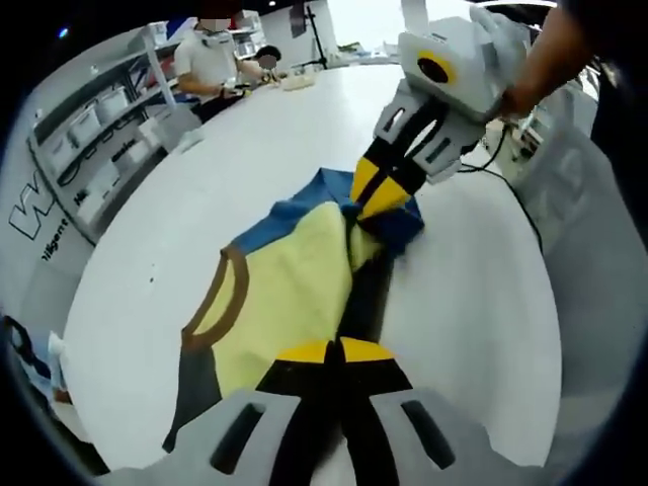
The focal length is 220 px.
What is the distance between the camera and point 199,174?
47.0cm

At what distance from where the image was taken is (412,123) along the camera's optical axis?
0.489 ft

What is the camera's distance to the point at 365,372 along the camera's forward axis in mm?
75

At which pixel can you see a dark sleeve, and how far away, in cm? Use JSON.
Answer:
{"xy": [197, 390], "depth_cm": 15.5}

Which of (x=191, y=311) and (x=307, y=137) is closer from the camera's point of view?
(x=191, y=311)

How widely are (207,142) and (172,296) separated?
0.657 metres

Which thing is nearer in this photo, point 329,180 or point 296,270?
point 296,270

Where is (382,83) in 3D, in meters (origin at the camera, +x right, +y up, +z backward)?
(0.241, 0.710, -0.747)

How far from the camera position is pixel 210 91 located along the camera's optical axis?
0.921 meters

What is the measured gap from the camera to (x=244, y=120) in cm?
70.1

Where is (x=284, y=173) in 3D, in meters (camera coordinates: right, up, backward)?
(-0.080, 0.124, -0.369)

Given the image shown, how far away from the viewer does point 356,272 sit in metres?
0.209

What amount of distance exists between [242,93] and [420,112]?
1.563 meters

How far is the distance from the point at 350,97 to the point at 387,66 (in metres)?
1.108

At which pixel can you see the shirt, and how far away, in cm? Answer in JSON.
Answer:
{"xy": [289, 278], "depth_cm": 21.7}

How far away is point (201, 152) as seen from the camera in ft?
1.948

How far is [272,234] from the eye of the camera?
0.884 feet

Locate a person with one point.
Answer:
(208,61)

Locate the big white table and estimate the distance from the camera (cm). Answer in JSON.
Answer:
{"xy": [153, 234], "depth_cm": 35.5}

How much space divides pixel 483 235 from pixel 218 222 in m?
0.389

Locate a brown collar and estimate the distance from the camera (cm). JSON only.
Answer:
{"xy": [218, 299], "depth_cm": 22.5}

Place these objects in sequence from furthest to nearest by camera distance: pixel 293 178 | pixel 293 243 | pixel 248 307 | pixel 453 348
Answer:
pixel 293 178, pixel 293 243, pixel 248 307, pixel 453 348
